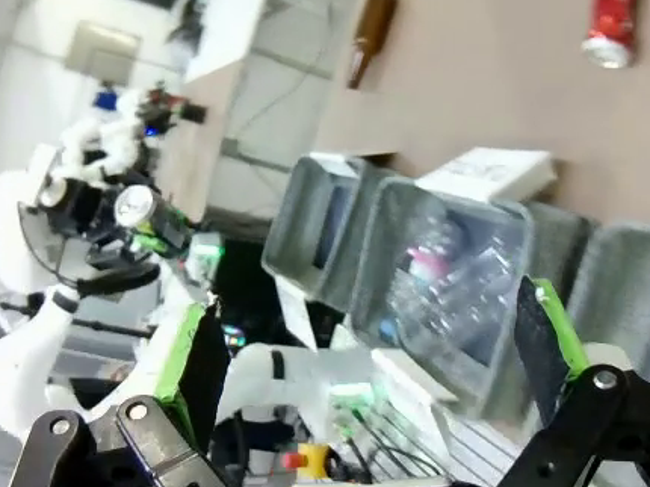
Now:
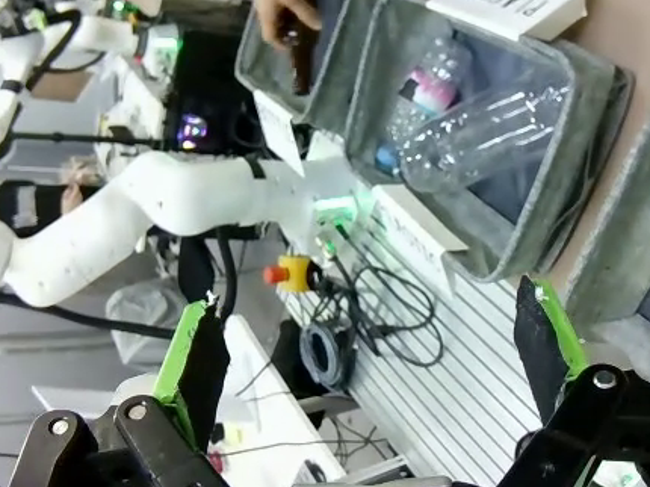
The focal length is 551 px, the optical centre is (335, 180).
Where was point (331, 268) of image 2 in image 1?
[348, 453]
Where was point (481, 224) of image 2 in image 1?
[473, 380]
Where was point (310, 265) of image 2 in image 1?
[328, 452]
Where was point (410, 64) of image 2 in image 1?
[411, 243]
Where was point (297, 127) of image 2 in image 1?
[311, 305]
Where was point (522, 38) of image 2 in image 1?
[489, 199]
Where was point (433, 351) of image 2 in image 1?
out of view
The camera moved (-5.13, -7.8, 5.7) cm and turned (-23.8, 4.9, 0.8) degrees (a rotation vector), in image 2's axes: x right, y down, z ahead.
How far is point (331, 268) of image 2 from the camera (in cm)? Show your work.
Same point in image 1: (348, 453)
Lens distortion: too large to triangulate
Depth ≈ 110.6 cm
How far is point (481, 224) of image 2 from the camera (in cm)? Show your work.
Same point in image 1: (473, 380)
Lens distortion: too large to triangulate
Depth ≈ 57.6 cm
